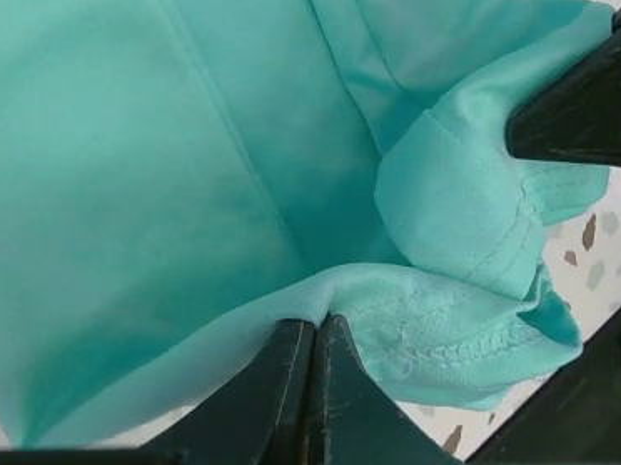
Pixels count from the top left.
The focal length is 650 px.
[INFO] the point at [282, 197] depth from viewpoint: 236 millimetres
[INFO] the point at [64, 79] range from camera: 191 millimetres
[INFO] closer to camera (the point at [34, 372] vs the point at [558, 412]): The point at [34, 372]
